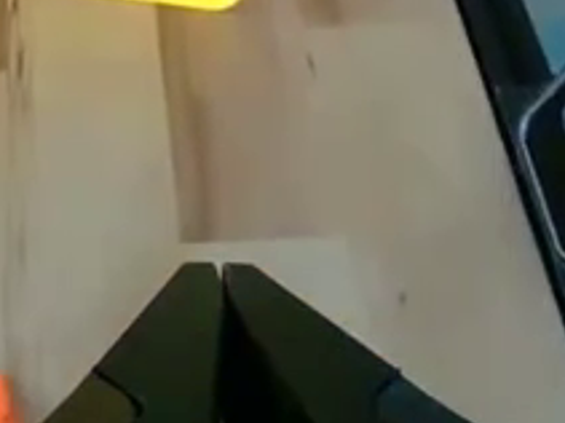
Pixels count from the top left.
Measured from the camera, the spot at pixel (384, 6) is 27 centimeters away.
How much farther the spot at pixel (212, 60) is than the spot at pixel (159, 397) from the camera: 18 centimeters.
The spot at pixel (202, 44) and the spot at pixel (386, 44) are 6 centimeters apart.
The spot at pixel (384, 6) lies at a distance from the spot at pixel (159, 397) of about 22 centimeters.
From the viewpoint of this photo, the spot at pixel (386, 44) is 26 centimeters away.
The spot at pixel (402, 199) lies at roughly 24 centimeters from the camera.
